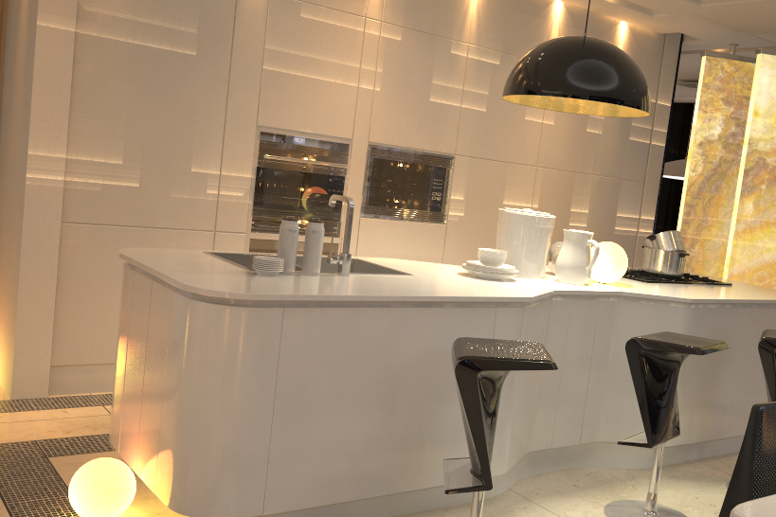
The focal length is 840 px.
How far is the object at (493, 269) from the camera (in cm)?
389.0
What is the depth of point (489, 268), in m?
3.882
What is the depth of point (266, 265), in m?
3.052
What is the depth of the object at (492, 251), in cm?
388.4
